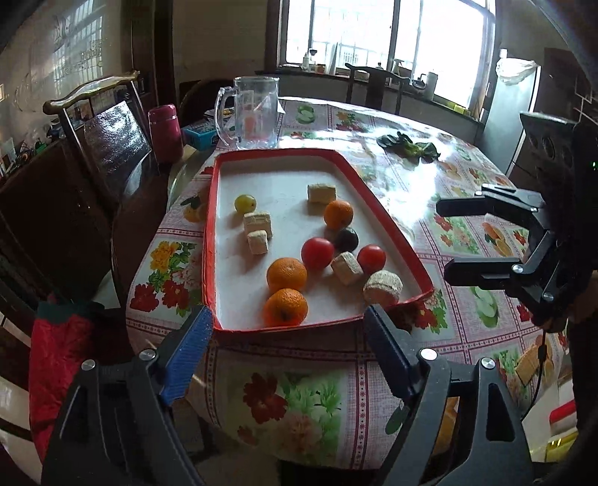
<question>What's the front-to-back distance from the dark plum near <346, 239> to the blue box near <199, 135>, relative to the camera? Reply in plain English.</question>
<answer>Relative to the camera, the blue box near <199, 135> is deeper than the dark plum near <346, 239> by 16.8 centimeters.</answer>
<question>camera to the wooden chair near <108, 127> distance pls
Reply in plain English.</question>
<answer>The wooden chair near <108, 127> lies at roughly 44.0 centimeters from the camera.</answer>
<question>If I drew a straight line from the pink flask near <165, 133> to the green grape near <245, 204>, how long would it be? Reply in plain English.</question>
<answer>In the real scene, the pink flask near <165, 133> and the green grape near <245, 204> are separated by 32.0 centimeters, point to point.</answer>
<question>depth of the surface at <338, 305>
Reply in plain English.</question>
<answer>Looking through the camera, the surface at <338, 305> is about 20.3 centimeters away.</answer>
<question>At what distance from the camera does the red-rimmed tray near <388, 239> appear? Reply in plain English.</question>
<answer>The depth of the red-rimmed tray near <388, 239> is 25.6 centimeters.</answer>
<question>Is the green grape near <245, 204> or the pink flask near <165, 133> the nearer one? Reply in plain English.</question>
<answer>From the camera's viewpoint, the closer of the green grape near <245, 204> and the pink flask near <165, 133> is the green grape.</answer>
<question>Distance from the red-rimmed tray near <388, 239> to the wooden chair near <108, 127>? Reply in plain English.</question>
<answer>The segment joining the wooden chair near <108, 127> and the red-rimmed tray near <388, 239> has a length of 73.5 centimeters.</answer>
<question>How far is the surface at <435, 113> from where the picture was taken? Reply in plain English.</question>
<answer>From where the picture was taken, the surface at <435, 113> is about 130.8 centimeters away.</answer>
